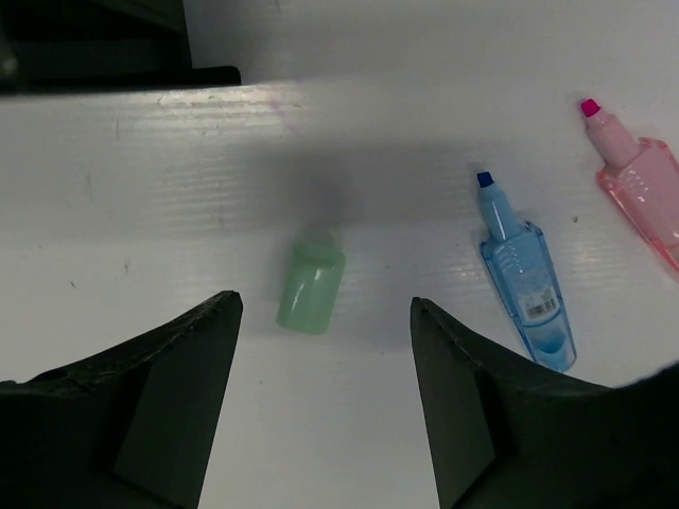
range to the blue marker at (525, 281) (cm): 18.5
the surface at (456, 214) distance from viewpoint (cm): 18.5
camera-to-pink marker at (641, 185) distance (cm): 17.1
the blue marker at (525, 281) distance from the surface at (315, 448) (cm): 14.6
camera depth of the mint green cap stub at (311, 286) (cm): 18.2
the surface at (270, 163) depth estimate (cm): 17.4
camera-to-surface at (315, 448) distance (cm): 23.5
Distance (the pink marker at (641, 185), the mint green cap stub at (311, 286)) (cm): 14.5
